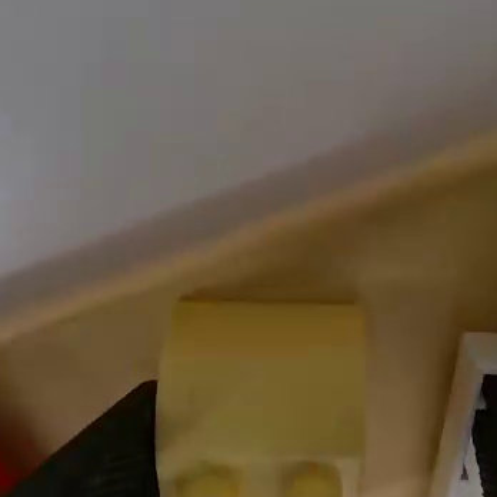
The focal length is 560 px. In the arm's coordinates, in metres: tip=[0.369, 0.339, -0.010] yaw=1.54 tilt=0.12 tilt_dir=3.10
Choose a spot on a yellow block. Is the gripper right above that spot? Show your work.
Yellow block: pixel (263, 393)
Spot straight below the gripper: (323, 407)
Offset right in the picture ≈ -0.008 m
Offset up in the picture ≈ 0.017 m
Picture right, in the arm's axes = (cos(yaw), sin(yaw)) = (cos(1.54), sin(1.54)) = (0.031, 1.000)
Picture up, in the arm's axes = (-sin(yaw), cos(yaw)) = (-1.000, 0.031)
Move = offset right · picture right + offset up · picture up = -0.008 · (0.031, 1.000) + 0.017 · (-1.000, 0.031) = (-0.017, -0.007) m
New position = tip + move = (0.369, 0.339) + (-0.017, -0.007) = (0.352, 0.332) m
Length of the move = √((-0.017)² + (-0.007)²) = 0.018 m
Lined up (within 0.02 m)? 0.018 < 0.02, so yes
